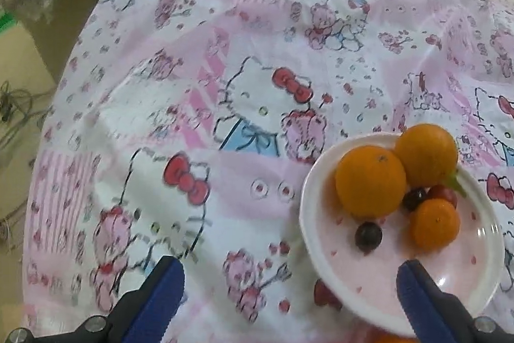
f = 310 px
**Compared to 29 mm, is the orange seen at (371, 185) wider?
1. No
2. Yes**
2

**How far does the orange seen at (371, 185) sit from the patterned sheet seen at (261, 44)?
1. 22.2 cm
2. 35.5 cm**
1

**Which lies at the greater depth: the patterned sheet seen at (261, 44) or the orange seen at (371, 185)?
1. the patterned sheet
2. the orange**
1

